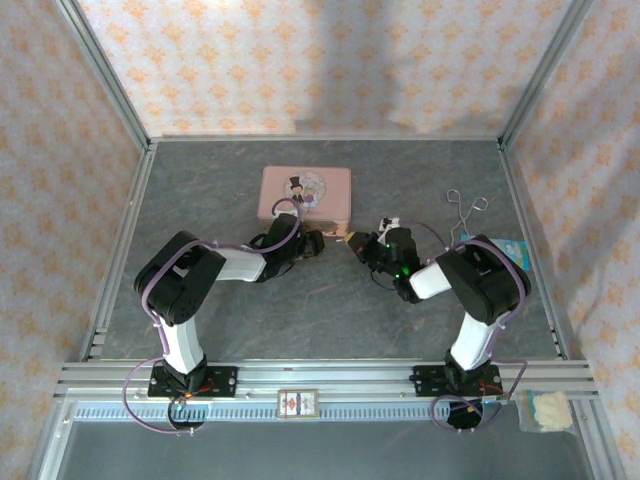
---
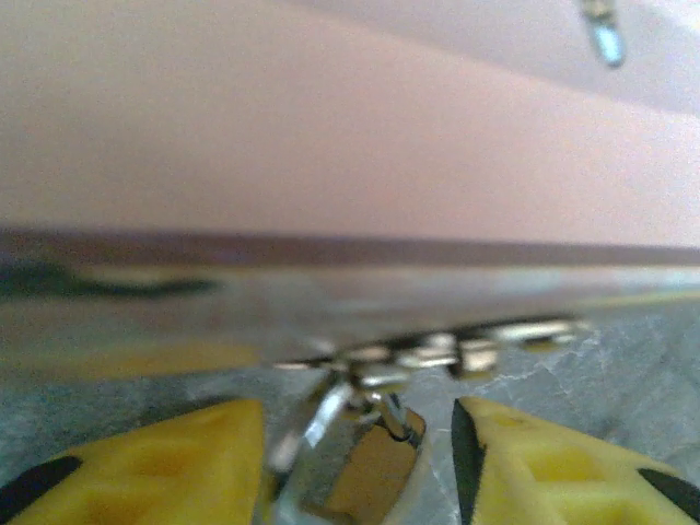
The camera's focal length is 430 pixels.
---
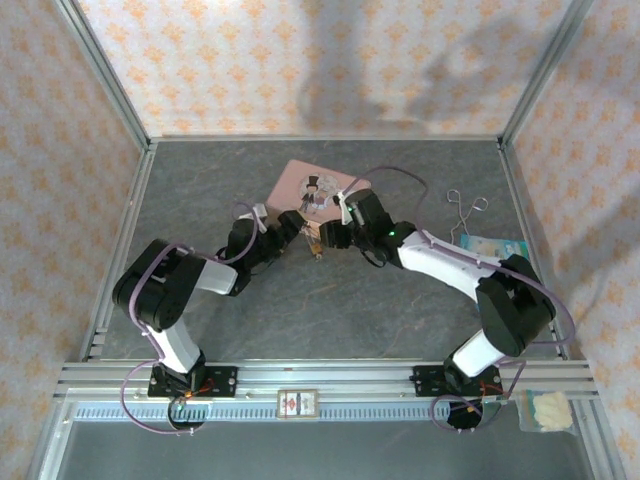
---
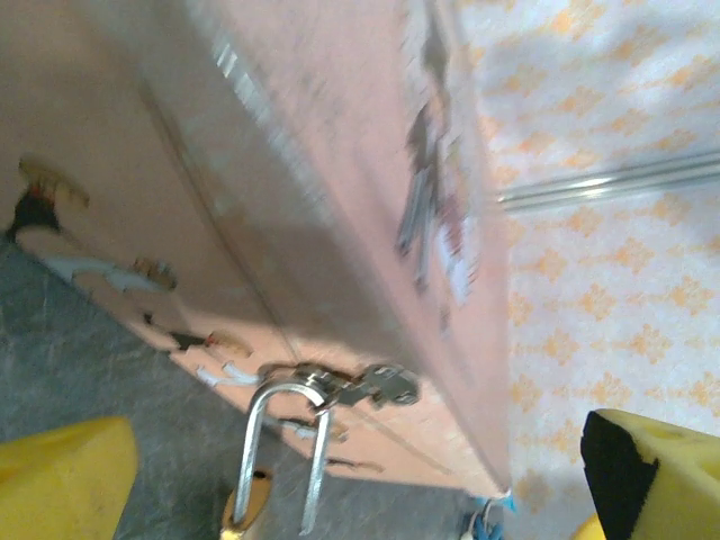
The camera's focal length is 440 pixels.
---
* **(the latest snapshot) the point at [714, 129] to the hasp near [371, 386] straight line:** 75.2 cm
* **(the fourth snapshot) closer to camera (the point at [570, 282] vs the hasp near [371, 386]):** The hasp near [371, 386]
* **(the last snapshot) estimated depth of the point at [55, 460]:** 7.1 cm
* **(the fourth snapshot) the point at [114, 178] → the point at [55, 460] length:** 4.9 cm
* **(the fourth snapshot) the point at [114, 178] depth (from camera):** 7.9 cm
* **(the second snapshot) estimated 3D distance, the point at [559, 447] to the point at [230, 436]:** 5.8 cm
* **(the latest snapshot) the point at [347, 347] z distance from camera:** 11.0 cm
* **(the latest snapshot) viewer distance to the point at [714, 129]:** 62.4 cm
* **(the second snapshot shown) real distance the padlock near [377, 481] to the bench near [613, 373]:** 10.9 cm
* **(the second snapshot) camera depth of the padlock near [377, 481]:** 10.7 cm
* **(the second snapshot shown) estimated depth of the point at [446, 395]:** 12.4 cm
